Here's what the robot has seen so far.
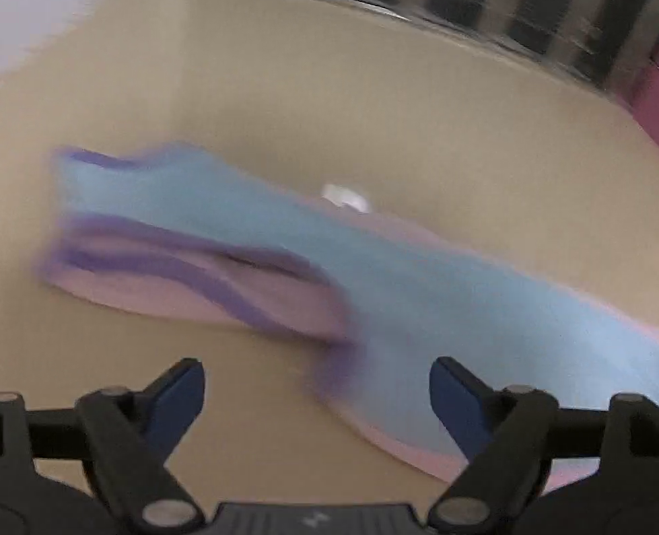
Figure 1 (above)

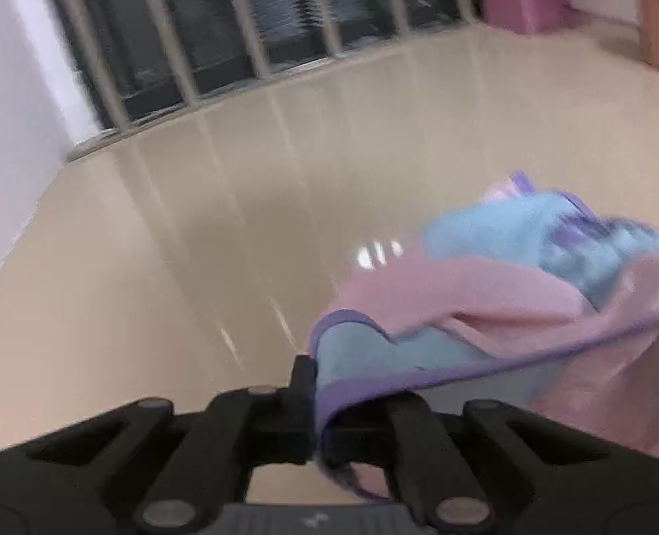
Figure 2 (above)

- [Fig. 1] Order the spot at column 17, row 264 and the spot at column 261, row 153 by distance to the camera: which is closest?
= spot at column 17, row 264
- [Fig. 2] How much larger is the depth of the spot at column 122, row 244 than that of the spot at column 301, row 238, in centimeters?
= 8.0
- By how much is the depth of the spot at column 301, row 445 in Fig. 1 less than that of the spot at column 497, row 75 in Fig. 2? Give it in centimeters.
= 39.7
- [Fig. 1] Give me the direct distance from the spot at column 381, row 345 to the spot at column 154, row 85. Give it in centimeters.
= 28.5
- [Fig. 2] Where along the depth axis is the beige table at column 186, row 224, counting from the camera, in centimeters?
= 49.5
